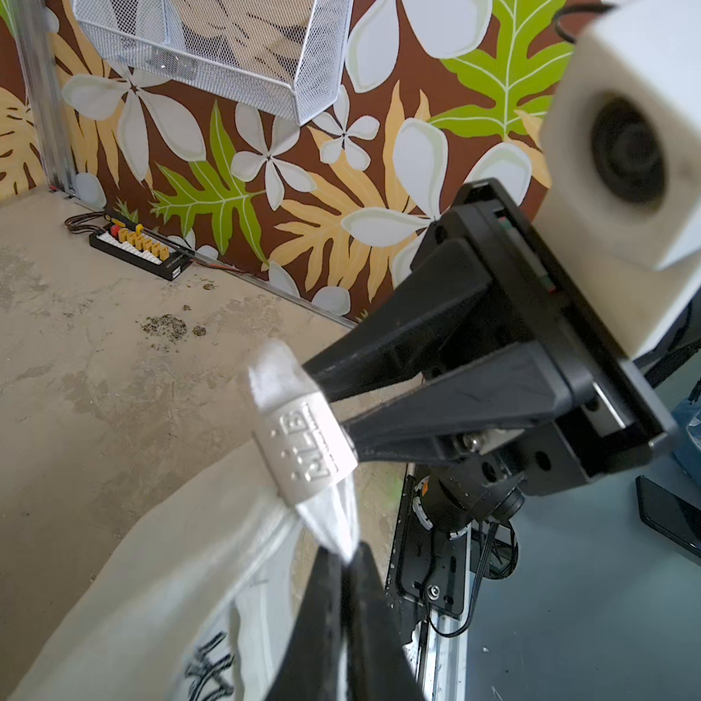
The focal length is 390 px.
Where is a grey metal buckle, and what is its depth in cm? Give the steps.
Position in the image: (302, 441)
Opposite edges: (284, 404), (324, 487)
Apparent span = √((324 − 284)² + (487 − 404)²) = 92 px
Physical span ≈ 2.2 cm
Depth = focal length × physical span ÷ apparent span = 390 × 2.2 ÷ 92 = 9.3 cm
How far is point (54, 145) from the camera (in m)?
0.682
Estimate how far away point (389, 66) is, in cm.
48.5
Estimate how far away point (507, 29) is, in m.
0.431
